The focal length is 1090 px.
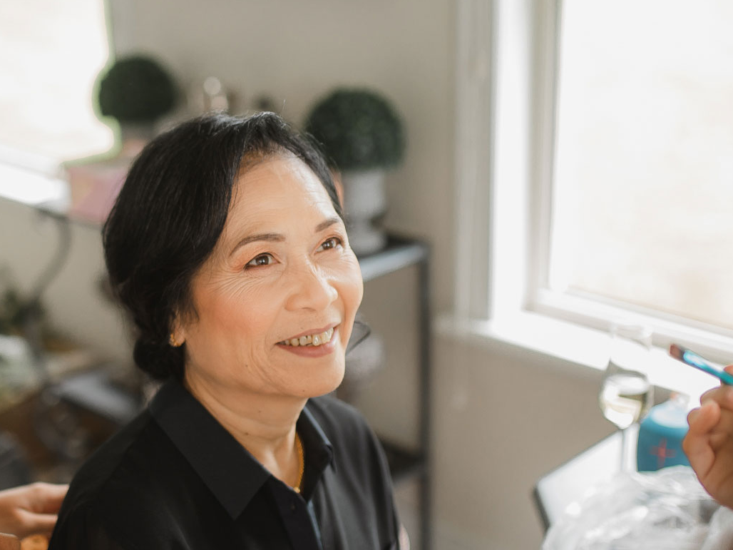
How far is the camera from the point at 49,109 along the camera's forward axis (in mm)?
3784

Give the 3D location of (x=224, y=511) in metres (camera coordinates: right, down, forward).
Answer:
(-0.16, 0.27, 1.24)

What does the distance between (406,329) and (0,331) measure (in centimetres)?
168

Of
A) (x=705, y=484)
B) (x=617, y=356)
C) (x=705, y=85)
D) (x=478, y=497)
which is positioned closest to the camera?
(x=705, y=484)

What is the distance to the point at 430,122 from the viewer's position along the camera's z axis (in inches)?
98.2

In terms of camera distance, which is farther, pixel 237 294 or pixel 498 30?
pixel 498 30

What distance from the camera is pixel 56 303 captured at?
3755 mm

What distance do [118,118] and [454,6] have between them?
103cm

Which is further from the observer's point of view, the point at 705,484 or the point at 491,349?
the point at 491,349

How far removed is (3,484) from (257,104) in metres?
1.18

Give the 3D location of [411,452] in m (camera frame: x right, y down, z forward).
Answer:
(0.11, 0.45, 2.76)

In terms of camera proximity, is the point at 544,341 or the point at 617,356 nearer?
the point at 617,356

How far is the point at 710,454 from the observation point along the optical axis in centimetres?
115

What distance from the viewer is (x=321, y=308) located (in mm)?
1221

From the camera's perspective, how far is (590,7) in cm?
238

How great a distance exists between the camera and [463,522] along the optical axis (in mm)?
2793

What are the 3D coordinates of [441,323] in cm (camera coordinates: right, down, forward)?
(18, 12, 262)

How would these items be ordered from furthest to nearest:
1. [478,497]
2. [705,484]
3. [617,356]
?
[478,497] > [617,356] > [705,484]

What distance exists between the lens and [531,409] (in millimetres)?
2545

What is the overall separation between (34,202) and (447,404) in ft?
5.24

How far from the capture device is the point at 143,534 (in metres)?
1.14

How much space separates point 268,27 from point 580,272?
99 cm

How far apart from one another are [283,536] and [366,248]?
1.24 metres
